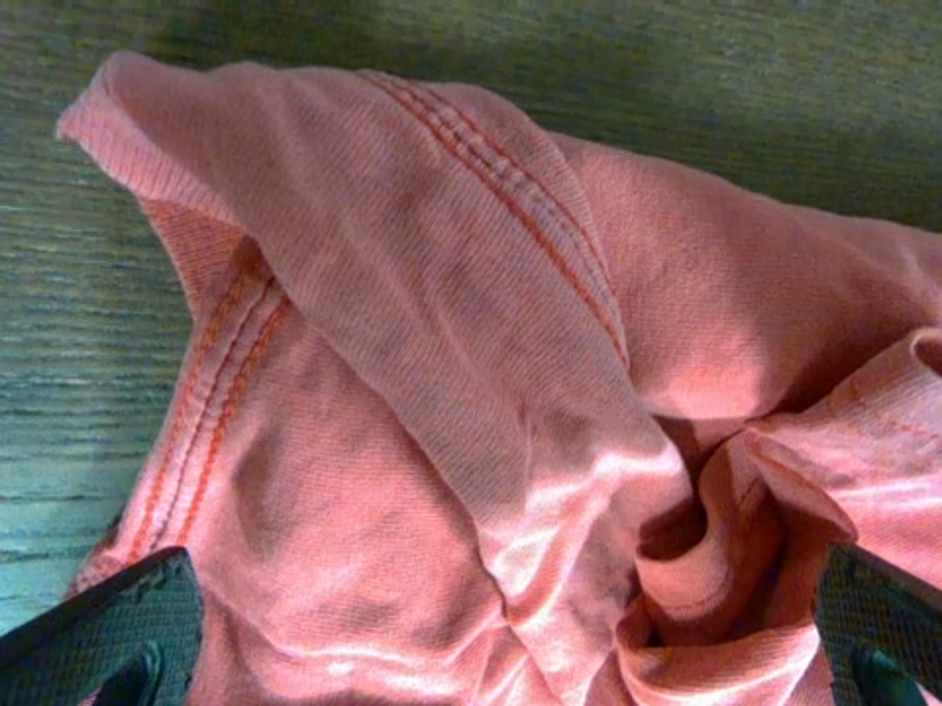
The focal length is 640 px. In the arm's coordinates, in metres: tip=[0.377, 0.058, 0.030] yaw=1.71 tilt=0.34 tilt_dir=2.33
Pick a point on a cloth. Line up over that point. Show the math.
Cloth: at (577, 379)
Where the gripper would land: (489, 545)
Offset right in the image ≈ 0.011 m
Offset up in the image ≈ 0.030 m
Image right, in the arm's axes = (cos(yaw), sin(yaw)) = (cos(1.71), sin(1.71)) = (-0.139, 0.990)
Image up, in the arm's axes = (-sin(yaw), cos(yaw)) = (-0.990, -0.139)
Move = offset right × image right + offset up × image up = 0.011 × (-0.139, 0.990) + 0.030 × (-0.990, -0.139) = (-0.031, 0.007) m
New position = tip + move = (0.377, 0.058) + (-0.031, 0.007) = (0.346, 0.065) m
Distance to move = √((-0.031)² + 0.007²) = 0.032 m
Already lined up (within 0.02 m)? 0.032 ≥ 0.02, so no
